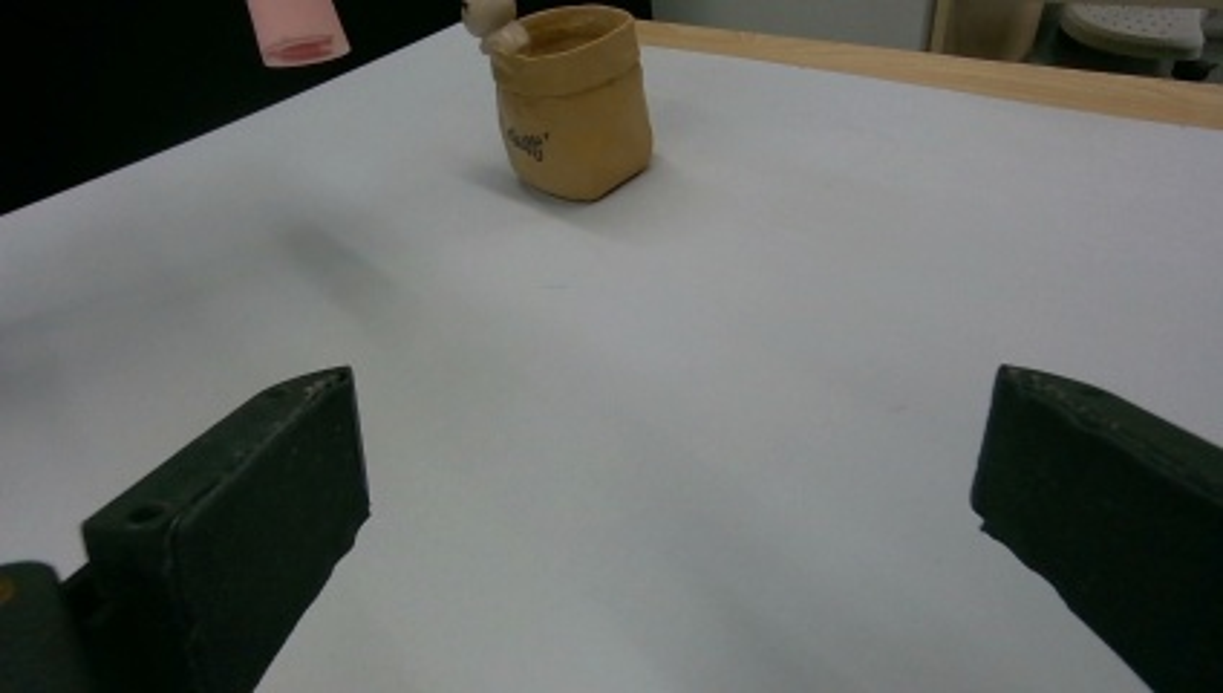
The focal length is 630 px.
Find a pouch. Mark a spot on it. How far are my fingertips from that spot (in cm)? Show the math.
Where the fingertips would meet: at (660, 382), depth: about 11.2 cm
Pouch: at (575, 99), depth: about 29.5 cm
Forward = object depth - fingertip depth = 29.5 - 11.2 = 18.3 cm
Right of the fingertips: about -2.5 cm
Down from the fingertips: about -12.2 cm
Distance = sqrt(forward^2 + right^2 + down^2) = sqrt(18.3^2 + (-2.5)^2 + (-12.2)^2) = 22.1 cm
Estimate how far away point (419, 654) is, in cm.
16.9
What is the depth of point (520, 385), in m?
0.238
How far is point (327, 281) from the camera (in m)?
0.322
